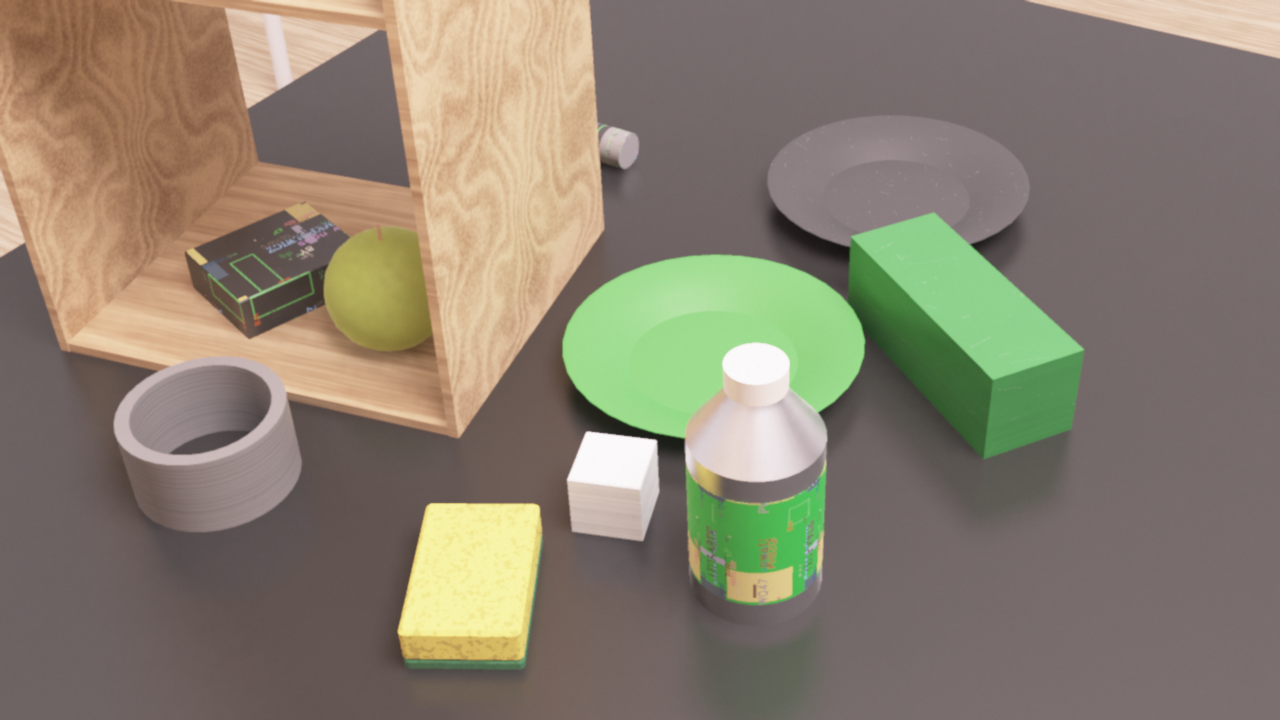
* **camera range to the cube seen at (613, 486):** 815 mm
* **the cube seen at (613, 486) / the plate seen at (897, 178) distance:** 389 mm
* **distance from camera to the spot at (687, 404):** 916 mm
* **the plate seen at (897, 178) distance from viewpoint:** 1097 mm
* **the block seen at (964, 334) depth value:** 872 mm
